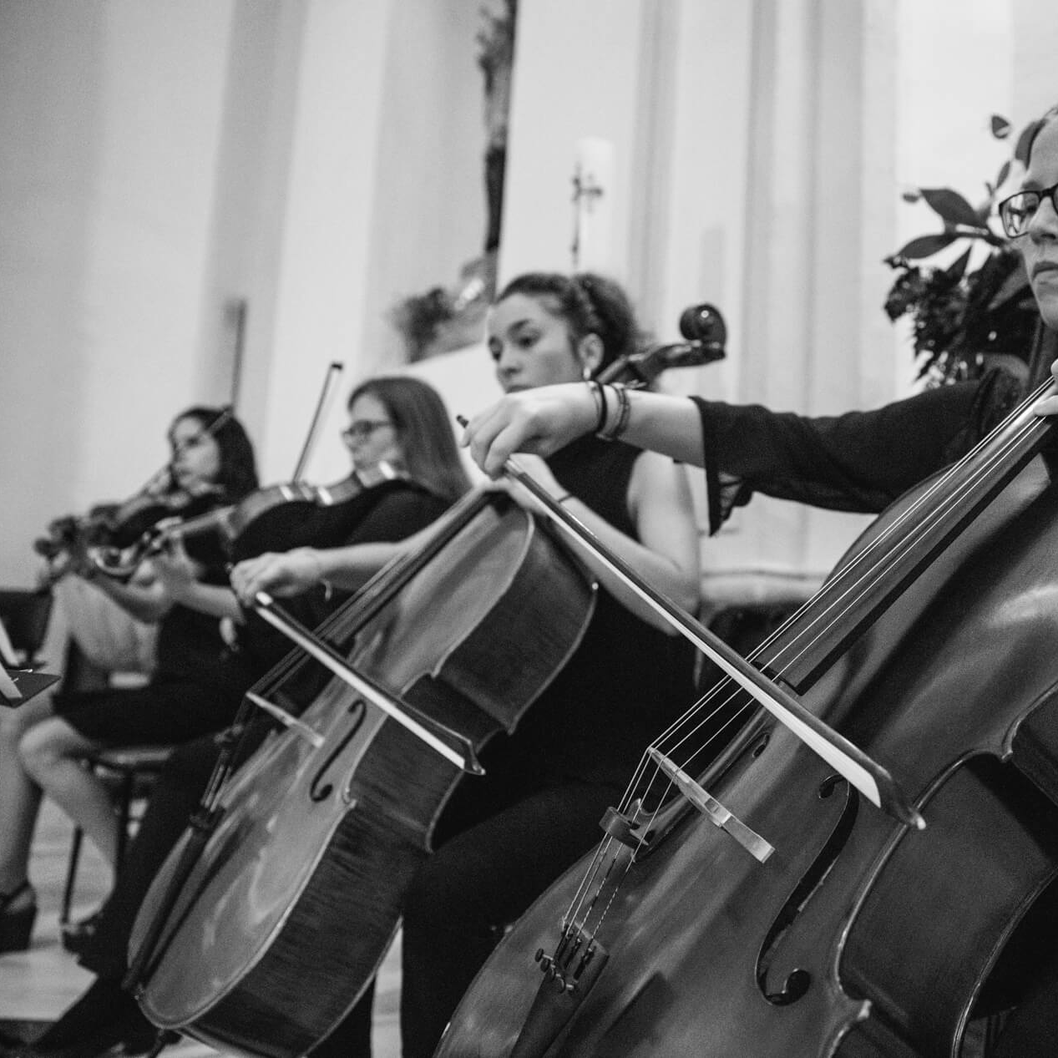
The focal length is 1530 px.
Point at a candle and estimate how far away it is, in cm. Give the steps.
Pixel: (592, 205)
Endpoints: (590, 270), (594, 137)
Size in pixels = √((594 − 590)² + (270 − 137)²) = 133 px
Actual size ≈ 30.9 cm
Depth = focal length × actual size ÷ size in pixels = 1530 × 30.9 ÷ 133 = 355.5 cm
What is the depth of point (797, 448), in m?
1.608
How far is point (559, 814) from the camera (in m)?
1.759
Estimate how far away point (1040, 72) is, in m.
2.611
